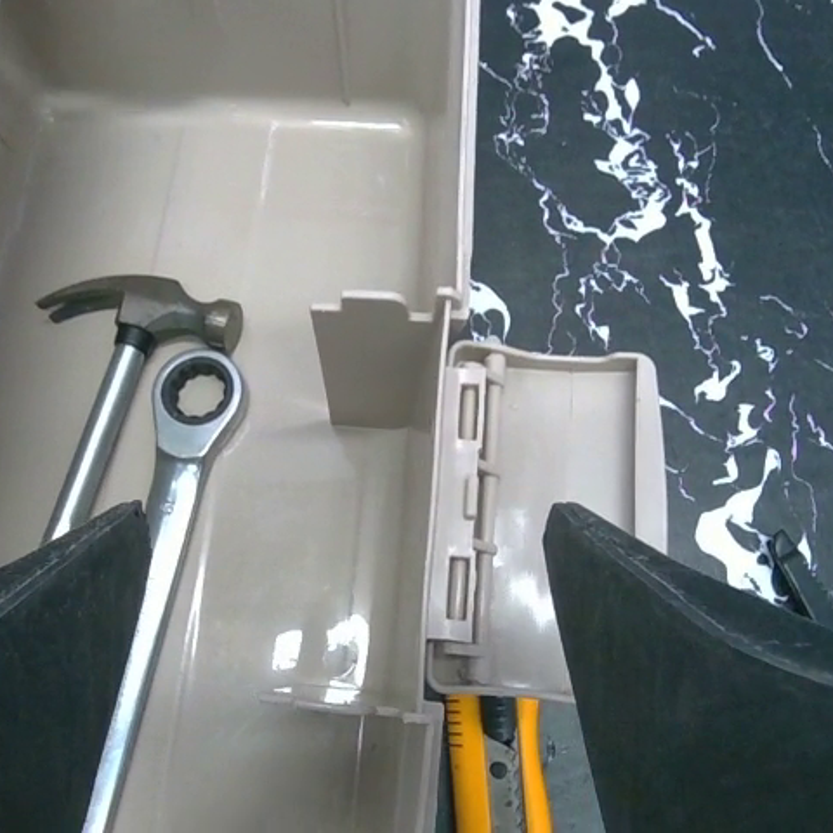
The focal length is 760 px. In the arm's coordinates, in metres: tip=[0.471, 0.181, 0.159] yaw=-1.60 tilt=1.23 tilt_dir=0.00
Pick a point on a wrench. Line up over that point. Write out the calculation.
Wrench: at (191, 434)
Going straight down, the gripper lands at: (363, 602)
Gap right in the picture: about -0.064 m
Gap up in the picture: about 0.062 m
Picture right, in the arm's axes = (cos(yaw), sin(yaw)) = (cos(-1.60), sin(-1.60)) = (-0.029, -1.000)
Picture up, in the arm's axes = (-sin(yaw), cos(yaw)) = (1.000, -0.029)
Move = gap right * picture right + gap up * picture up = -0.064 * (-0.029, -1.000) + 0.062 * (1.000, -0.029) = (0.064, 0.062) m
Target = tip + move = (0.471, 0.181) + (0.064, 0.062) = (0.535, 0.243) m
Distance to move = sqrt(0.064^2 + 0.062^2) = 0.089 m
Lined up before the move (within 0.02 m)? 0.089 >= 0.02, so no
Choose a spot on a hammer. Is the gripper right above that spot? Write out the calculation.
Hammer: at (160, 316)
Going straight down, the gripper lands at: (363, 602)
Gap right in the picture: about -0.076 m
Gap up in the picture: about 0.109 m
Picture right, in the arm's axes = (cos(yaw), sin(yaw)) = (cos(-1.60), sin(-1.60)) = (-0.029, -1.000)
Picture up, in the arm's axes = (-sin(yaw), cos(yaw)) = (1.000, -0.029)
Move = gap right * picture right + gap up * picture up = -0.076 * (-0.029, -1.000) + 0.109 * (1.000, -0.029) = (0.111, 0.073) m
Target = tip + move = (0.471, 0.181) + (0.111, 0.073) = (0.582, 0.254) m
Distance to move = sqrt(0.111^2 + 0.073^2) = 0.133 m
Lined up (within 0.02 m)? 0.133 >= 0.02, so no
